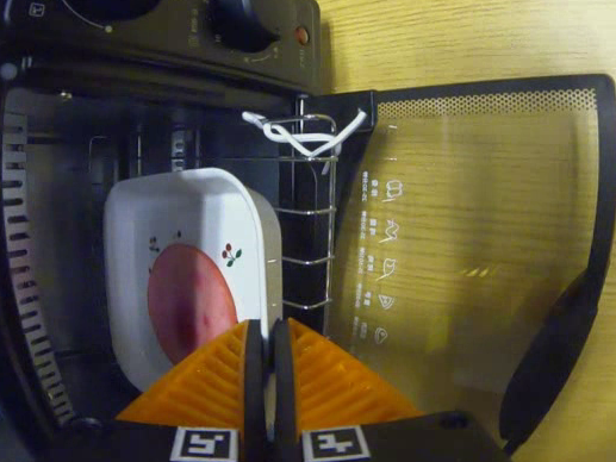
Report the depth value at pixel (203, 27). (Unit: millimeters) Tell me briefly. The distance between the lens and pixel (203, 27) is 123 mm.
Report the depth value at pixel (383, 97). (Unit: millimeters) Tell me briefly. The distance between the lens and pixel (383, 97) is 200 mm.
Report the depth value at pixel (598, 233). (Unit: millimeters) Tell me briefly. The distance between the lens and pixel (598, 233) is 152 mm.
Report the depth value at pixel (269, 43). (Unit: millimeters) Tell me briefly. The distance between the lens and pixel (269, 43) is 143 mm.
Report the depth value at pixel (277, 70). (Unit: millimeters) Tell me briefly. The distance between the lens and pixel (277, 70) is 159 mm.
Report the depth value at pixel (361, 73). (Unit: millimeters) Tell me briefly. The distance between the lens and pixel (361, 73) is 204 mm.
